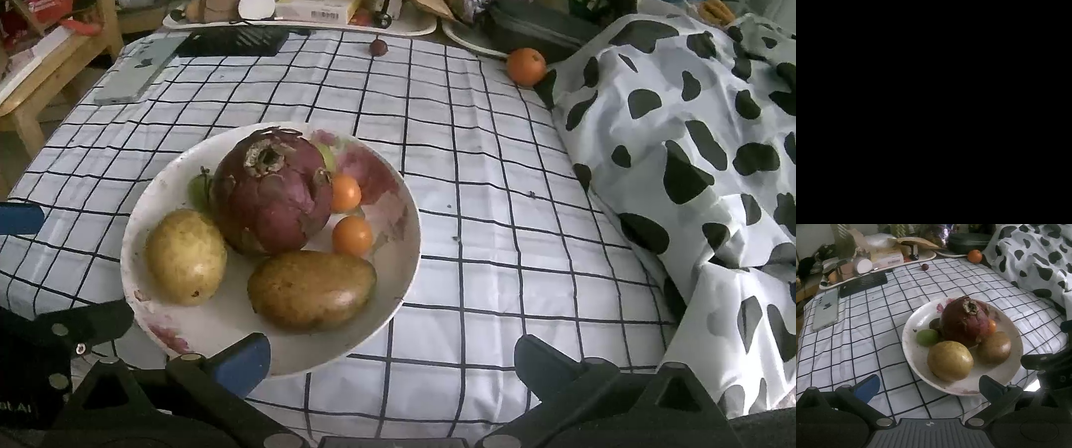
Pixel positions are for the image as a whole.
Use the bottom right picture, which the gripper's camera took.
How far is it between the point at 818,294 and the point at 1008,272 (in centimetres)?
60.7

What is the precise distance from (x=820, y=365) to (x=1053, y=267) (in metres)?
0.709

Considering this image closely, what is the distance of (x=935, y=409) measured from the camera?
0.634 ft

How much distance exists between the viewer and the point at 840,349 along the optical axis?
0.254m

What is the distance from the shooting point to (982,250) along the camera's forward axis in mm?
493

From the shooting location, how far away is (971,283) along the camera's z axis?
39.5 centimetres

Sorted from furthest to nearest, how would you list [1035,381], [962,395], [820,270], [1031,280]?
[820,270]
[1031,280]
[1035,381]
[962,395]

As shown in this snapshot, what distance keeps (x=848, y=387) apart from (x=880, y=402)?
0.398 ft

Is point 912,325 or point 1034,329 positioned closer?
point 912,325

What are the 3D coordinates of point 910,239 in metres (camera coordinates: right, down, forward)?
(-0.073, -0.310, 0.423)

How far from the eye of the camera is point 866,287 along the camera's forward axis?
38.6 centimetres

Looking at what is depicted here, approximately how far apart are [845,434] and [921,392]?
0.554 ft

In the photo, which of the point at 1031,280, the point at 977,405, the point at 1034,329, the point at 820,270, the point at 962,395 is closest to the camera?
the point at 962,395

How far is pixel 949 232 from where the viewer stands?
496mm

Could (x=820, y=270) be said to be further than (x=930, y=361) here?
Yes

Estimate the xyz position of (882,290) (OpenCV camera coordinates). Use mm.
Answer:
(-135, -121, 378)

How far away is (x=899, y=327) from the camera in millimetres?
291

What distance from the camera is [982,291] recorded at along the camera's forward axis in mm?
372

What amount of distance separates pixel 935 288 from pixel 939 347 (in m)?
0.222

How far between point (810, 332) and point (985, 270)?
0.531 meters

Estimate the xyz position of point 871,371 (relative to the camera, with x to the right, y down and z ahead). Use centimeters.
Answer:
(-9.8, 5.6, 22.8)

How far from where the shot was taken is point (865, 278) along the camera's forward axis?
0.409 metres

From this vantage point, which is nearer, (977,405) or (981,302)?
(977,405)
